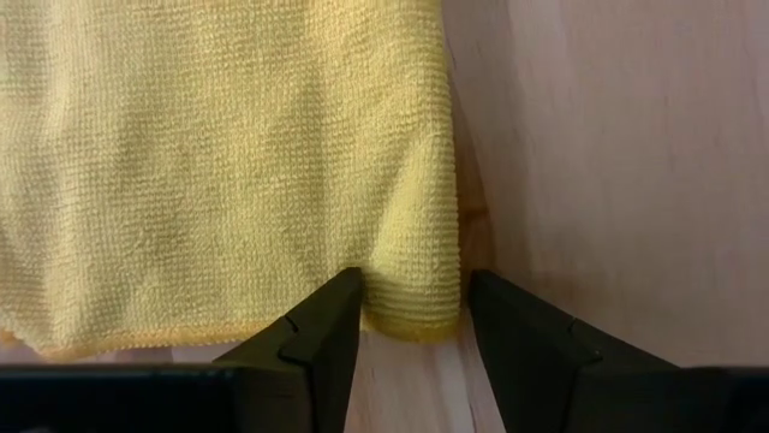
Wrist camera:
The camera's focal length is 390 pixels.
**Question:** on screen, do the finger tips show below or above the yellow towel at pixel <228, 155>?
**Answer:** below

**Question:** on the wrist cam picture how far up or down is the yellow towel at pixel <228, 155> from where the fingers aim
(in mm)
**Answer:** up by 35

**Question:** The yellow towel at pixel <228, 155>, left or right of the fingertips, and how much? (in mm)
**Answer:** left by 55

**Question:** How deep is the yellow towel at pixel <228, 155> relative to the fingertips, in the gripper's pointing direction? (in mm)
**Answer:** 12

